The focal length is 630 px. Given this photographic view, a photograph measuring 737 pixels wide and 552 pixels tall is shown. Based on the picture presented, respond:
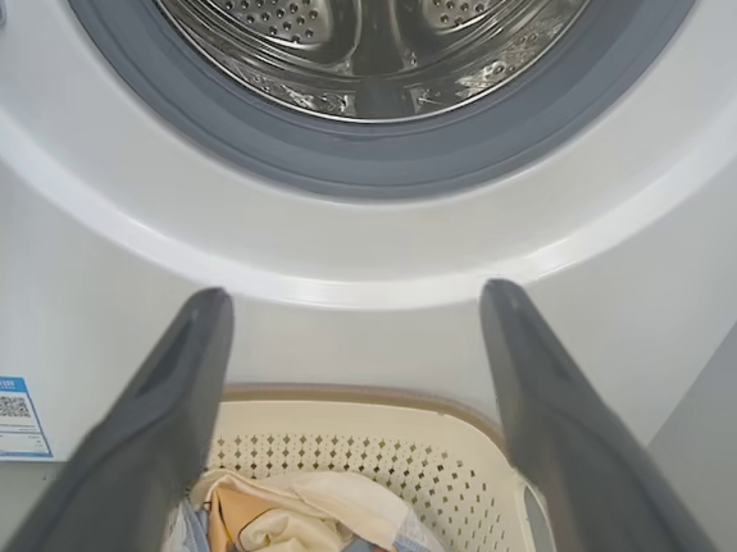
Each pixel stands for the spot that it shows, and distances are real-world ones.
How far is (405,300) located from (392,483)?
0.552 ft

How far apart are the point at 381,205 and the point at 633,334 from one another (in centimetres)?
20.7

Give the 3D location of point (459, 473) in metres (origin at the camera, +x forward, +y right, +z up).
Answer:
(0.479, 0.066, -0.142)

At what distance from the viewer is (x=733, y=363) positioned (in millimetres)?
709

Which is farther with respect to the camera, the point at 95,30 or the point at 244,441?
the point at 244,441

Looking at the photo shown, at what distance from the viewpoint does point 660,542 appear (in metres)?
0.07

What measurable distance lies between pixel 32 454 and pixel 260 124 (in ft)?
1.08

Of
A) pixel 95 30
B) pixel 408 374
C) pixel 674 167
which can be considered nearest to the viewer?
pixel 95 30

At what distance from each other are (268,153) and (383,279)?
0.384ft

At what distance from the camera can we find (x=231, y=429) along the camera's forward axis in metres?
0.46

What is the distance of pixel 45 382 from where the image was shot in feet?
1.43

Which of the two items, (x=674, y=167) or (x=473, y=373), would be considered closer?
(x=674, y=167)

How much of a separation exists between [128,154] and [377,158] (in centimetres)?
13.7

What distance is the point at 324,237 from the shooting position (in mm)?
391

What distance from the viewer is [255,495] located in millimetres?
460

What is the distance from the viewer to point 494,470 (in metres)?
0.45

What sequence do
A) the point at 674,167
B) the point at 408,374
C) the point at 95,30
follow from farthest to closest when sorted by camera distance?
the point at 408,374 → the point at 674,167 → the point at 95,30

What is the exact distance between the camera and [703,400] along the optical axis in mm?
663

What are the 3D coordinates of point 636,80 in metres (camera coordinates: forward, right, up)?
(0.330, 0.145, 0.105)

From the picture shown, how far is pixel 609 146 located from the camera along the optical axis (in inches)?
14.00

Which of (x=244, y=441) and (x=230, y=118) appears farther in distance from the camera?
(x=244, y=441)

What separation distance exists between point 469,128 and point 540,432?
0.30 m

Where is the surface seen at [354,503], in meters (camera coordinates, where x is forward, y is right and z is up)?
(0.467, -0.010, -0.159)
